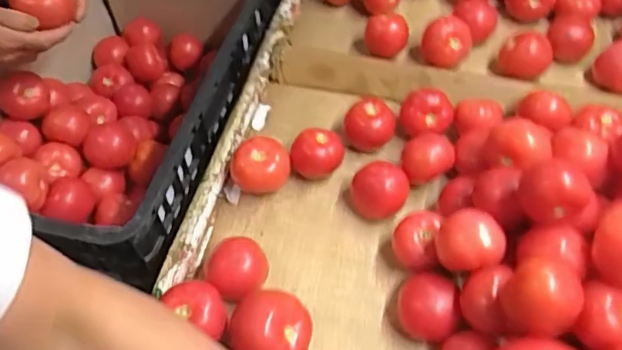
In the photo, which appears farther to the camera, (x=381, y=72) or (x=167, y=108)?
(x=167, y=108)

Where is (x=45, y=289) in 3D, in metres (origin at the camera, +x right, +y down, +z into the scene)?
(-0.156, 0.067, 0.322)

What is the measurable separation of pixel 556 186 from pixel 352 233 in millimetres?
232

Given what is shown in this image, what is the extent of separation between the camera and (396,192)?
23.87 inches

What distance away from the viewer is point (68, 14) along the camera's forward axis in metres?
0.640

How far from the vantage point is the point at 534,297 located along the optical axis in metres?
0.456

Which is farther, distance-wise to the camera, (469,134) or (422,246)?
(469,134)

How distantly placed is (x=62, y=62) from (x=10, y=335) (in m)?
0.780

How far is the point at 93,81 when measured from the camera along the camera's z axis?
89.1cm

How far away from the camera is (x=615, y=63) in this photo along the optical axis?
691 millimetres

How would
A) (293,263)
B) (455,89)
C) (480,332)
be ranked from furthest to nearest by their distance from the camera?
(455,89) → (293,263) → (480,332)

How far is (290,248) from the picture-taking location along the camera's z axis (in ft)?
2.046

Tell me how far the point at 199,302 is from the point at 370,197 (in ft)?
0.715

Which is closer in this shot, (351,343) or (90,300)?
(90,300)

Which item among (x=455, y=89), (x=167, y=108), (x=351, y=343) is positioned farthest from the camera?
(x=167, y=108)

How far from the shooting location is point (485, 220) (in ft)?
1.681

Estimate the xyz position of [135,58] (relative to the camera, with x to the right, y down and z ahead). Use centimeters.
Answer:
(-29.9, -19.8, 91.4)

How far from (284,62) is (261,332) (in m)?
0.392

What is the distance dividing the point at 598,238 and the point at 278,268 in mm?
326

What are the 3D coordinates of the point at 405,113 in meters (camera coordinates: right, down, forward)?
(0.118, -0.077, 0.669)

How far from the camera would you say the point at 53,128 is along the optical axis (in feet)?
2.447

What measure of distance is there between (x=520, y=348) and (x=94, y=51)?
81.2cm

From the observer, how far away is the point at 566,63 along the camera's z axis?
76.3 centimetres
